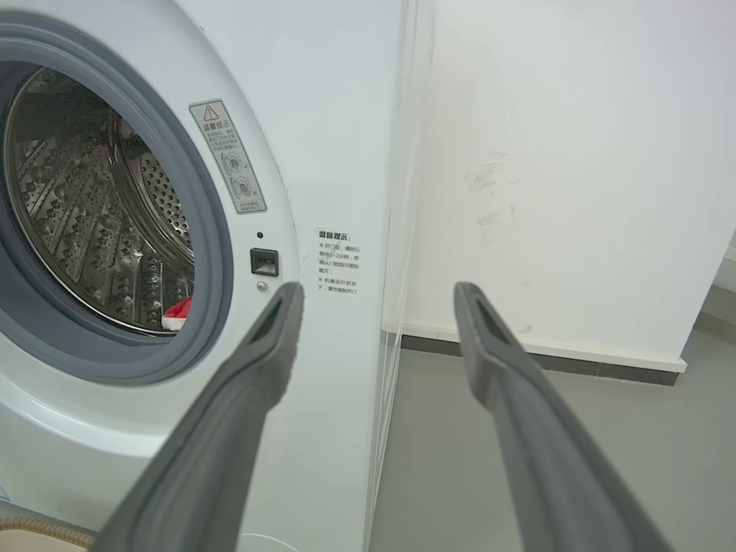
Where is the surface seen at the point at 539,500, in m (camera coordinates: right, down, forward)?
(0.028, 0.037, 0.061)

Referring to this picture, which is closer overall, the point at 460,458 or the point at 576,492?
the point at 576,492

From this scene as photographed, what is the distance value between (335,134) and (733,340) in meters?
1.419

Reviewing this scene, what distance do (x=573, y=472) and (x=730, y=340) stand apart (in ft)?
4.839

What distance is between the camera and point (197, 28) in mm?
230

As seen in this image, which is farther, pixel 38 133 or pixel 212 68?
pixel 38 133

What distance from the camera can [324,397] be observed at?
13.10 inches

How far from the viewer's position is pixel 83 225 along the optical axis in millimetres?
633

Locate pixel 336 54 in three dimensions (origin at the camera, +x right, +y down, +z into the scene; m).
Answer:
(-0.018, -0.131, 0.220)

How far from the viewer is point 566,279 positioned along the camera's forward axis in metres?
0.856

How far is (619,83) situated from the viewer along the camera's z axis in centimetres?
68.7

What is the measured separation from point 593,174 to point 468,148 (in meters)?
0.257

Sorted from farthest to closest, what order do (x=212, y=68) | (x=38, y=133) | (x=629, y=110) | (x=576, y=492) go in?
(x=629, y=110), (x=38, y=133), (x=212, y=68), (x=576, y=492)

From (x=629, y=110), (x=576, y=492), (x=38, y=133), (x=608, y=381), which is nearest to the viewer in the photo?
(x=576, y=492)

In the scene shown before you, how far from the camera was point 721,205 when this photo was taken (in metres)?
0.725

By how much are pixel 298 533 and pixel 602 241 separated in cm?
78.9

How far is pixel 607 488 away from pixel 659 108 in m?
0.884

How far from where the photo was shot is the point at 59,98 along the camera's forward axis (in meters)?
0.528

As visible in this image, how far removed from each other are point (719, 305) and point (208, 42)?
5.131 feet

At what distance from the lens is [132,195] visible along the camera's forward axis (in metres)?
0.730

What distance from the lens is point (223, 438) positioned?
6.7cm

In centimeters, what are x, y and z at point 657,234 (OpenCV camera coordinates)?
(60.9, -8.7, 77.5)

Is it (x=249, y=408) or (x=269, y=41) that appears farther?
(x=269, y=41)
